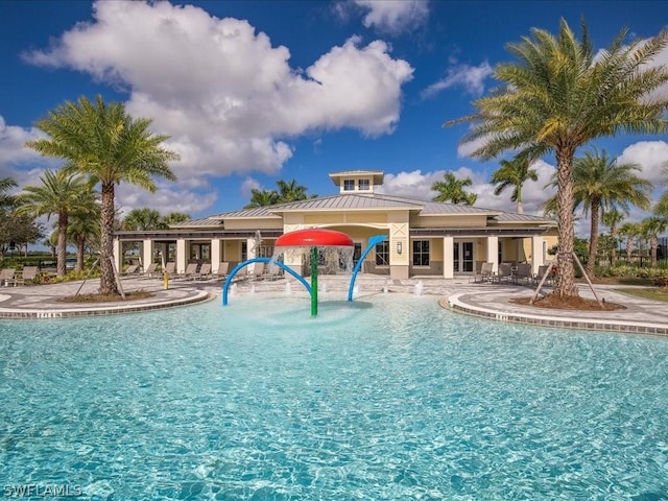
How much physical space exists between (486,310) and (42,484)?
1196cm

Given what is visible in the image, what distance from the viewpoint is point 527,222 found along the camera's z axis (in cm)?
3067

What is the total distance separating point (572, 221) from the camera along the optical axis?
14570mm

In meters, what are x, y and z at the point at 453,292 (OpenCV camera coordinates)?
(5.97, 2.11, 18.78)

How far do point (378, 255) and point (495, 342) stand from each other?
21109 millimetres

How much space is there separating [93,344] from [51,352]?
2.85ft

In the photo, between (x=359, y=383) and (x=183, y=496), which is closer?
(x=183, y=496)

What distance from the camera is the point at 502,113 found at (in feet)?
48.2

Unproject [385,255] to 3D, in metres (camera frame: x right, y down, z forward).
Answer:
(4.17, 0.38, 30.36)

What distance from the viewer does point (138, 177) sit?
16250 millimetres

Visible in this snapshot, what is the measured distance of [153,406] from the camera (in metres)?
5.77

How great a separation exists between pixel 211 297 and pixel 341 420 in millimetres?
13657

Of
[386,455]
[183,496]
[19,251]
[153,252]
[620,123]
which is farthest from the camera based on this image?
[19,251]

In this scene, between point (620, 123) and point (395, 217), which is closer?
point (620, 123)

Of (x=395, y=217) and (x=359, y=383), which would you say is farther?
(x=395, y=217)

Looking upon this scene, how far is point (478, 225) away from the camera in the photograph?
96.3 ft

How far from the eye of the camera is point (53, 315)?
12.7 metres

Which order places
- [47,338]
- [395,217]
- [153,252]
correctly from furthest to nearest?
[153,252] > [395,217] > [47,338]

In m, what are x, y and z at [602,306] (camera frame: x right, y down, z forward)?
(9.38, 1.95, 13.12)

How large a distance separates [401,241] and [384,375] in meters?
20.1

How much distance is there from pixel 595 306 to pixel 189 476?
559 inches

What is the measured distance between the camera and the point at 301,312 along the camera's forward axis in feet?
45.6

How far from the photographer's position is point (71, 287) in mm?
21047
